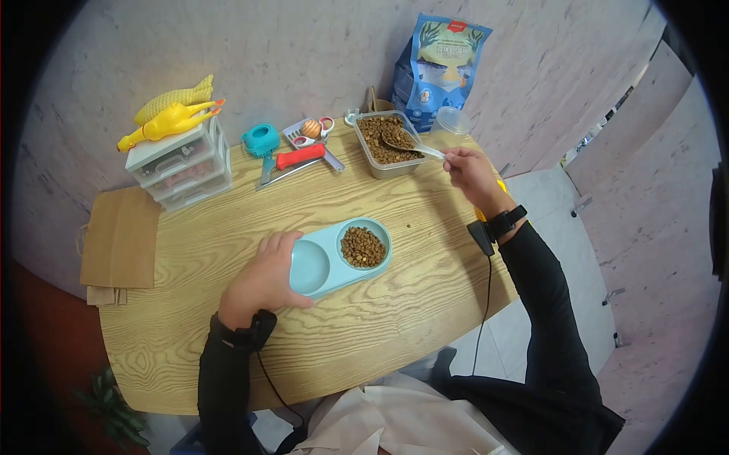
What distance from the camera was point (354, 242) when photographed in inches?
16.43

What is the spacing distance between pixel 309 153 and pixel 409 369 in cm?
54.0

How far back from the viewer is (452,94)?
0.501m

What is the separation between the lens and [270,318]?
32.5 centimetres

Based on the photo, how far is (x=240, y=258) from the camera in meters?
0.403

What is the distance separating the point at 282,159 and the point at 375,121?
9.12 inches

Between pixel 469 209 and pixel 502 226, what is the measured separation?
167mm

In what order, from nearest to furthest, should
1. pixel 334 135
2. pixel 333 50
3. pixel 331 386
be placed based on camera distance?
pixel 331 386 < pixel 333 50 < pixel 334 135

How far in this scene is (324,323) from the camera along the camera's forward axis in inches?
14.89

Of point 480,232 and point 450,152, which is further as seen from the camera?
point 450,152

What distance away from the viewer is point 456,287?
17.06 inches

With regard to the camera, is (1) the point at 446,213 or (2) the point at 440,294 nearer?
(2) the point at 440,294

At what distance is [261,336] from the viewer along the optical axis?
0.309 m

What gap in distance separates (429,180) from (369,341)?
0.371 metres

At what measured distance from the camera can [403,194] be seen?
50.6 cm

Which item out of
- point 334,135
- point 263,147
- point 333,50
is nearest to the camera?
point 333,50

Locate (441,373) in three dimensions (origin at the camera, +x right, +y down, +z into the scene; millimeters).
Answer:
(167, 358, 450)

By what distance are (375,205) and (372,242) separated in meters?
0.094

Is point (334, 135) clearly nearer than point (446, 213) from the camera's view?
No

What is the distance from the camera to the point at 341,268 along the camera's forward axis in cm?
38.9

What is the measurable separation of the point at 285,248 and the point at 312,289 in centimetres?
8.8

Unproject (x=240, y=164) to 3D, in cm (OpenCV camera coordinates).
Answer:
(-31.2, -13.6, 48.7)

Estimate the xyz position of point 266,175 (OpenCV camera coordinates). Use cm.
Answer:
(-23.0, -10.2, 47.6)
